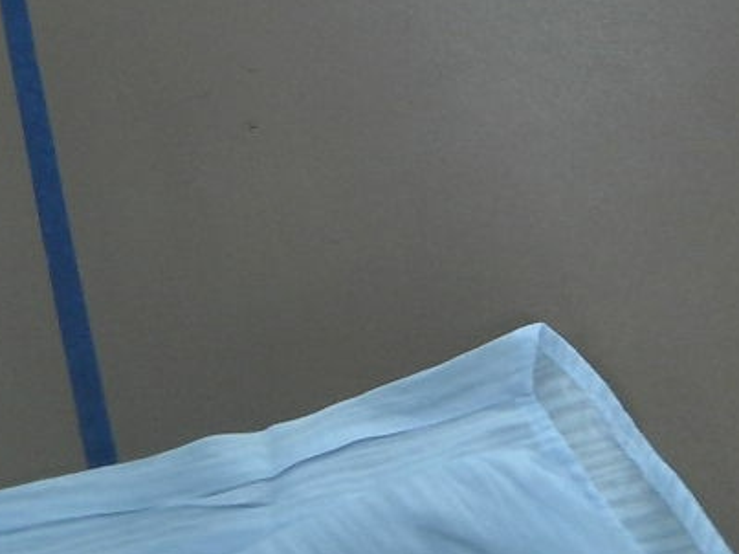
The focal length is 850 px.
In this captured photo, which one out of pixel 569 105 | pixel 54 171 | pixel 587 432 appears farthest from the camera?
pixel 54 171

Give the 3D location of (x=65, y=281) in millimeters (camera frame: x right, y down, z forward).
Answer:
(-103, 1, 288)

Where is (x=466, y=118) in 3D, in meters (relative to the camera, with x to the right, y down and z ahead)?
(0.032, -0.053, 0.280)

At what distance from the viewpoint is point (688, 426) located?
25.1 centimetres

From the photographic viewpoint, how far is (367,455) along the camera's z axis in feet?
0.851

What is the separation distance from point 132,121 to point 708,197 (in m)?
0.194

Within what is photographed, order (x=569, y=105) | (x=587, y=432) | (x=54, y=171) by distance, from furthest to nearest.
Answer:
(x=54, y=171)
(x=569, y=105)
(x=587, y=432)

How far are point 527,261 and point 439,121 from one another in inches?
2.19

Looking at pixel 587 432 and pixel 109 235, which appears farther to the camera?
pixel 109 235

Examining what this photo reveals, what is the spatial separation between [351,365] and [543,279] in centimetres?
6.6

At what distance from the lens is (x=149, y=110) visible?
297mm

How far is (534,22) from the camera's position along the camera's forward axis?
0.930 feet

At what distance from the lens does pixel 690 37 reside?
0.275 m

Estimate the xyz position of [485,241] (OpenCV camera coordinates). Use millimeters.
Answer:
(37, -12, 271)

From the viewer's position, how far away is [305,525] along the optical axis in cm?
25.8

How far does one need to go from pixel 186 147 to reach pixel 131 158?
0.020 metres

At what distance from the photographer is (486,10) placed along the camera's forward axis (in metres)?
0.287

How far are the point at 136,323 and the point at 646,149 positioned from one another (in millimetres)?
175

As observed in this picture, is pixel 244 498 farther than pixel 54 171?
No

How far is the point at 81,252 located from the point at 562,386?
0.539ft

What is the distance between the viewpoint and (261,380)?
272 millimetres

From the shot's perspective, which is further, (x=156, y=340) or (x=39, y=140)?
(x=39, y=140)

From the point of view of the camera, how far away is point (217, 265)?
0.924ft
